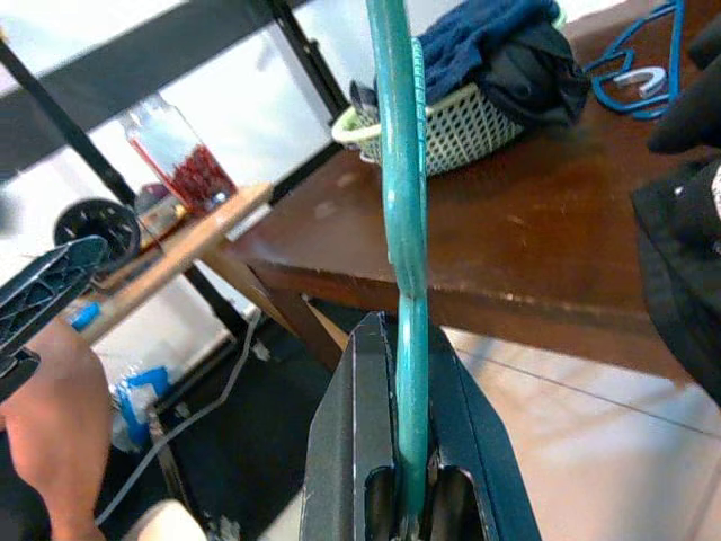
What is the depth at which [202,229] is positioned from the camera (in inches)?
36.60

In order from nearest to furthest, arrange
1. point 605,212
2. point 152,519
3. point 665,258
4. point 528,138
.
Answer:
point 665,258
point 605,212
point 528,138
point 152,519

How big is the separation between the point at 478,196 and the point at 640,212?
18.0 centimetres

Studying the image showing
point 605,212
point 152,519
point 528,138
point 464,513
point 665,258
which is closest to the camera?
point 464,513

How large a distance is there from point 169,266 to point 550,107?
719mm

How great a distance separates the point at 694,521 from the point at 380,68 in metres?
0.949

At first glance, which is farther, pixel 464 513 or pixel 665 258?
pixel 665 258

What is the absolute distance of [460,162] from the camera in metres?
0.501

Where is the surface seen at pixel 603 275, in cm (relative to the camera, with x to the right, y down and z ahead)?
(15.6, 0.6, 29.2)

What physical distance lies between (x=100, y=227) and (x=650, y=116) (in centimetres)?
86.3

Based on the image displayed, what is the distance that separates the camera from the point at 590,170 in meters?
0.386

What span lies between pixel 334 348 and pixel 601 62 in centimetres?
60.6

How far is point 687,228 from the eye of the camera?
24.7 cm

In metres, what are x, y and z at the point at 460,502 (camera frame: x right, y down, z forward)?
(0.014, 0.033, 0.065)

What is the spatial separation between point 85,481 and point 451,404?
2.296 ft

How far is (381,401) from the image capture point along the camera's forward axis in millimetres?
74

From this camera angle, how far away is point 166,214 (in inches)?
40.62

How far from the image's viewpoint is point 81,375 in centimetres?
57.8

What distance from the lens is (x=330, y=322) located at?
3.007 feet

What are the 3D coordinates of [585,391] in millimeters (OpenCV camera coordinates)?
(488, 272, 989)

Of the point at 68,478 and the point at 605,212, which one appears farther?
the point at 68,478

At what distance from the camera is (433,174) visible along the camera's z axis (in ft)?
1.707

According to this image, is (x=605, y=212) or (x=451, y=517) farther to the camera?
(x=605, y=212)
